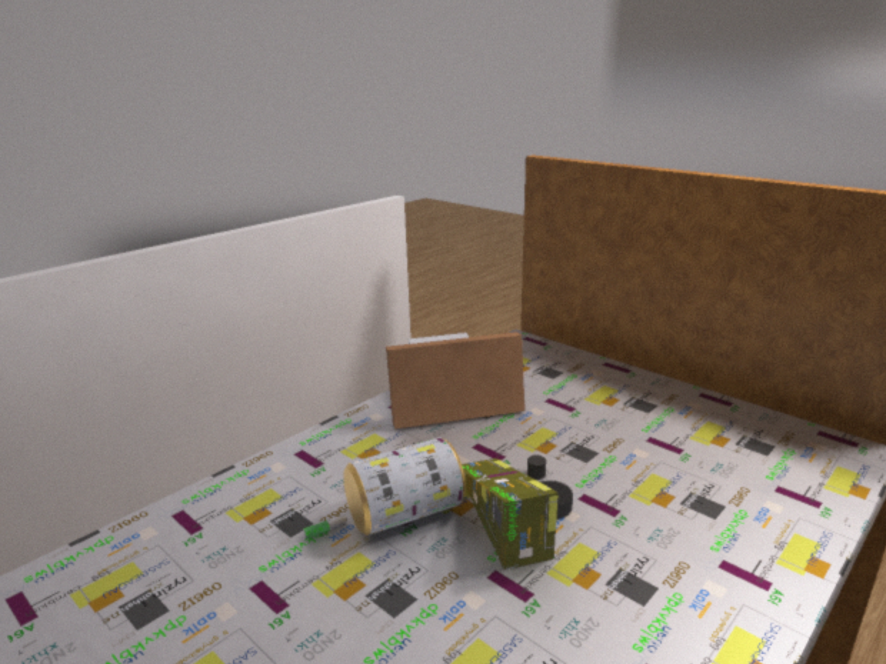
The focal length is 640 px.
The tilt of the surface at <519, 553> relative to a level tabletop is 90 deg.
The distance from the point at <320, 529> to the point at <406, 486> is 10.2cm.
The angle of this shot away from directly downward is 67 deg.
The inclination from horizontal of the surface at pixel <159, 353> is 90 deg.
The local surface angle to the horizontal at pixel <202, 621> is 0 deg.
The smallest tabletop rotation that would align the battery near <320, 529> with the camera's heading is 62 deg.
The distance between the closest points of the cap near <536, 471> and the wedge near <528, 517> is 2.4cm.
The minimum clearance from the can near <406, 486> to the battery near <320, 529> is 0.5cm.
